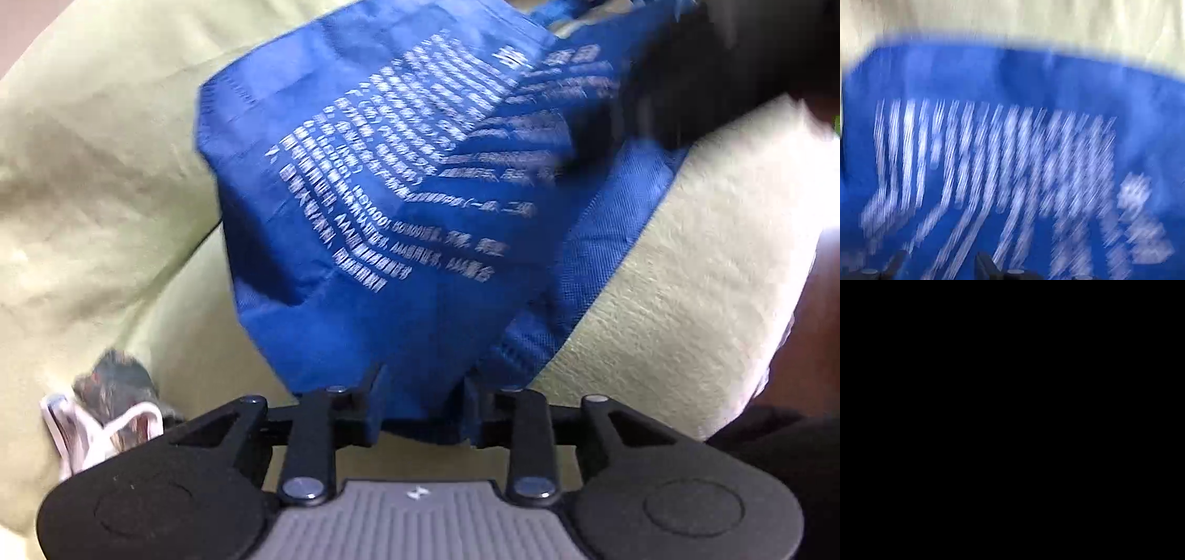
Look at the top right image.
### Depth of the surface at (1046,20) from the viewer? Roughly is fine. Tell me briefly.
Roughly 51 cm from the viewpoint.

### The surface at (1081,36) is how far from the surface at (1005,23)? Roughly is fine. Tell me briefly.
About 13 cm, straight-line.

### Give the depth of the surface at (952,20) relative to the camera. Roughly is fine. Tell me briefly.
Roughly 55 cm from the viewpoint.

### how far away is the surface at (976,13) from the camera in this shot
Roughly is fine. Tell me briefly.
Its depth is about 53 cm.

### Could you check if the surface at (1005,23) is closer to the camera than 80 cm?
Yes.

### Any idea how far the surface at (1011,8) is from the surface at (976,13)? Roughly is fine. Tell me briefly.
I get 7 cm.

